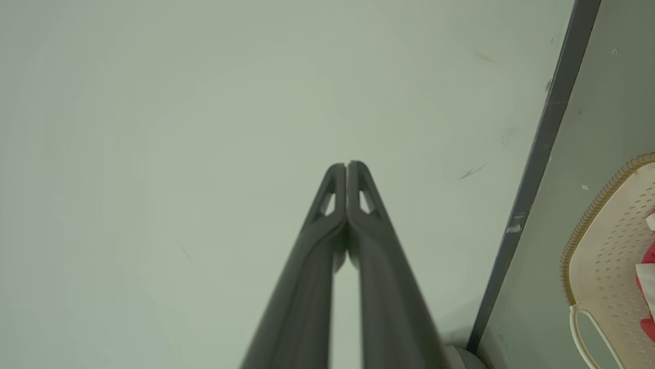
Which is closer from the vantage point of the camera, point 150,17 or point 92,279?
point 150,17

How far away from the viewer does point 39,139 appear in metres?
0.520

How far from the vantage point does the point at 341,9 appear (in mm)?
448

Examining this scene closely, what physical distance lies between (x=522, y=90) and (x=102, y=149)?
0.734 m

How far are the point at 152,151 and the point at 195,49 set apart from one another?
0.668ft

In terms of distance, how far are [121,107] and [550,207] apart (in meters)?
0.832

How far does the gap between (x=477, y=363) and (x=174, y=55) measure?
1.191m

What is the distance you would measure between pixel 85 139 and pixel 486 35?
0.664 m

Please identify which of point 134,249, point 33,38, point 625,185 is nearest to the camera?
point 625,185

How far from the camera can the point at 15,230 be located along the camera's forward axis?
0.629 m

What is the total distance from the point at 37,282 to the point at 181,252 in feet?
1.085

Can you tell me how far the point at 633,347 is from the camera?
0.411 metres

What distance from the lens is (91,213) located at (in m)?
0.634

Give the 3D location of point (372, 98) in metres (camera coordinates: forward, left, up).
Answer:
(0.550, -0.078, 0.146)

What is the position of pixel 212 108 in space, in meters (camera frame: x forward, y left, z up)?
(0.529, 0.185, 0.124)

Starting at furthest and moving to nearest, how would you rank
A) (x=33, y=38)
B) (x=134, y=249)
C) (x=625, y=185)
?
(x=134, y=249)
(x=33, y=38)
(x=625, y=185)

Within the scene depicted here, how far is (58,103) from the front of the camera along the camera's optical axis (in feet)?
1.597

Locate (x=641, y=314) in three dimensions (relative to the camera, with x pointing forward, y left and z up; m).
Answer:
(0.428, -0.414, -0.172)

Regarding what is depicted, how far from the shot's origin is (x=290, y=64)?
496mm

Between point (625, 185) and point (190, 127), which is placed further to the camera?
point (190, 127)

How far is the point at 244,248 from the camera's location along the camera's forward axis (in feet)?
2.512

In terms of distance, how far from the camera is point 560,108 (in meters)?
0.597

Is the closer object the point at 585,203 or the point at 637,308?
the point at 637,308
